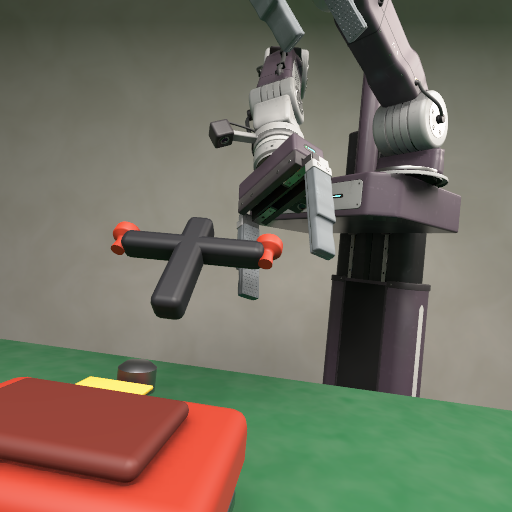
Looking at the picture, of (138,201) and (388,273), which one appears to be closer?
(388,273)

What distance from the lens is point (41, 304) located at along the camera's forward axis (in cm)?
236.7

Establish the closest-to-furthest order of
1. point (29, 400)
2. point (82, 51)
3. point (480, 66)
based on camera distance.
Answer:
1. point (29, 400)
2. point (480, 66)
3. point (82, 51)

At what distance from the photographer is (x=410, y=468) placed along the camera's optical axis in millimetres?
380

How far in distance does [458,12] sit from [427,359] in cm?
192.8

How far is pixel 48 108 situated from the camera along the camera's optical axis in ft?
7.883

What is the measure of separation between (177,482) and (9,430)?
0.087m

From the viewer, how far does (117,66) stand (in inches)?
92.24

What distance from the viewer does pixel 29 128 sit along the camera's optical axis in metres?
2.418

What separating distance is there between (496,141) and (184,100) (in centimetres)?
179.3

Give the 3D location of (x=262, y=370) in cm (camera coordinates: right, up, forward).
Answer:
(3.8, -66.5, 215.3)

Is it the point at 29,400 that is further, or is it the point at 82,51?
the point at 82,51

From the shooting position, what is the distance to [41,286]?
2.371 m

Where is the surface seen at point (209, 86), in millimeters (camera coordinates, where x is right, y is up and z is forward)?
(-282, 1030, 2252)

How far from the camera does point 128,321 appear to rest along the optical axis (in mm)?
2280

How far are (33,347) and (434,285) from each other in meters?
1.938

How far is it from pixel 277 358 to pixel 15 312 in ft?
5.607

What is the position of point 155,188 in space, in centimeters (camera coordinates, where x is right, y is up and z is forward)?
(-61.8, 41.5, 228.2)

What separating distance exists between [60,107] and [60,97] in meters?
0.065

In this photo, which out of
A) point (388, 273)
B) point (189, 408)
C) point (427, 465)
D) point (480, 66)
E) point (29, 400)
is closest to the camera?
point (29, 400)

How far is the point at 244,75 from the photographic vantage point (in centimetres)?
222.3

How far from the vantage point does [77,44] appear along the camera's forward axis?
93.99 inches

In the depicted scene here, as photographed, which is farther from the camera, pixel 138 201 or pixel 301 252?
pixel 138 201
